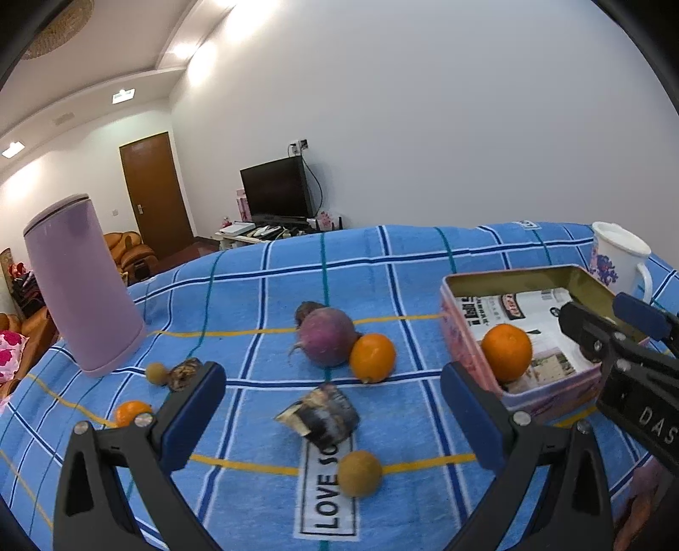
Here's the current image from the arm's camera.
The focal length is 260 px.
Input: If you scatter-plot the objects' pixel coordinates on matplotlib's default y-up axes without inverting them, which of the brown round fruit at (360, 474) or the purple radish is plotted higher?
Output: The brown round fruit
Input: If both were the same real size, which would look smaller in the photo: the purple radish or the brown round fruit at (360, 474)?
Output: The purple radish
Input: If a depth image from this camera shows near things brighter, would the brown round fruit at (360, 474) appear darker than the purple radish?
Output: No
